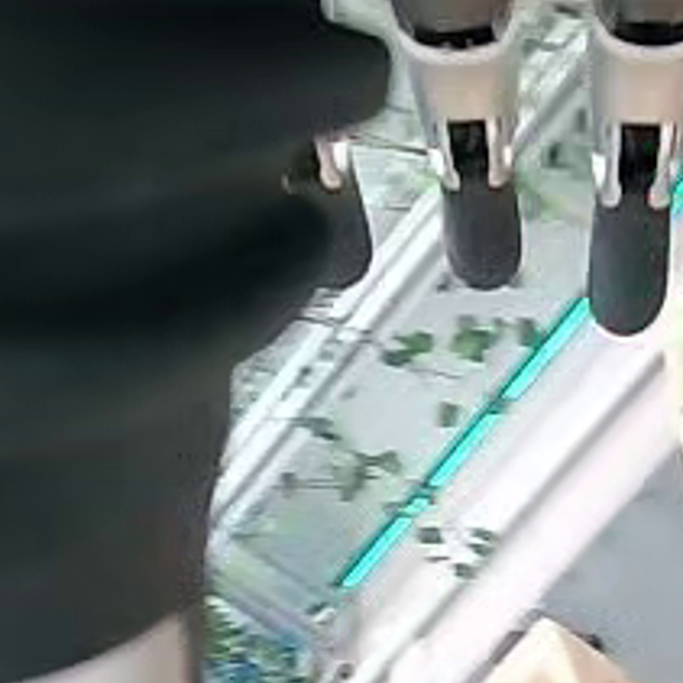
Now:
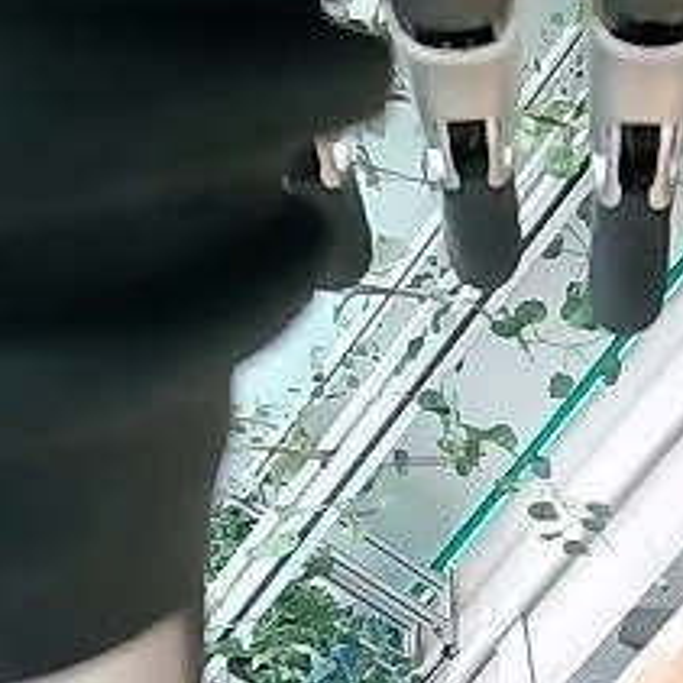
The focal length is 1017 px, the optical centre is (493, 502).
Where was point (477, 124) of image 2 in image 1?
on the gripper
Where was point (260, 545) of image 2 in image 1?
hidden
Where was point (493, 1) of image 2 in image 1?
on the gripper
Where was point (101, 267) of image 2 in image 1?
on the gripper
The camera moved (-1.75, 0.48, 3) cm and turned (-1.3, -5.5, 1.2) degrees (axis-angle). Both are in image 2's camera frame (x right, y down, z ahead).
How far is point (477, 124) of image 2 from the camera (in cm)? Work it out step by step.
In image 1: it moves with the camera, so can't triangulate
Depth by eye ≈ 14.4 cm
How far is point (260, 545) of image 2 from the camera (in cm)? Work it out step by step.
In image 1: hidden, so can't triangulate
Depth by eye ≈ 98.3 cm
